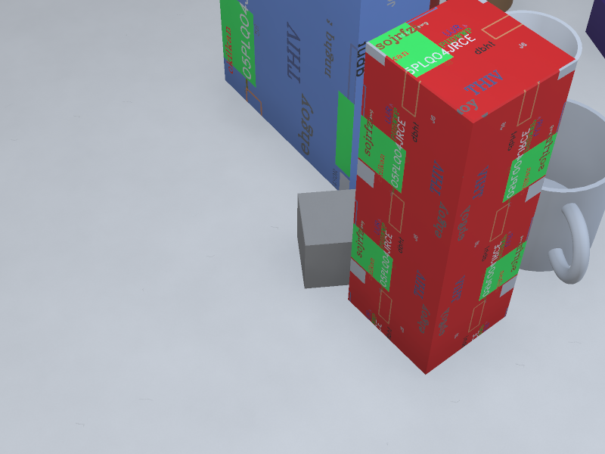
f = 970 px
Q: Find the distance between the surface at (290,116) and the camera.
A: Looks like 0.713 m.
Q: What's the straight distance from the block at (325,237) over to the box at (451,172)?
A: They're about 0.157 m apart.
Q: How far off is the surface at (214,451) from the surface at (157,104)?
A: My estimate is 0.307 m.
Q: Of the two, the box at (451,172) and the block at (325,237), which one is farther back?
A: Looks like the block.
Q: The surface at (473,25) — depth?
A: Somewhere near 0.488 m.
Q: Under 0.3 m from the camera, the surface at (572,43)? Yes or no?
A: No
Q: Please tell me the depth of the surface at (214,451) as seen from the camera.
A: Estimated at 0.568 m.
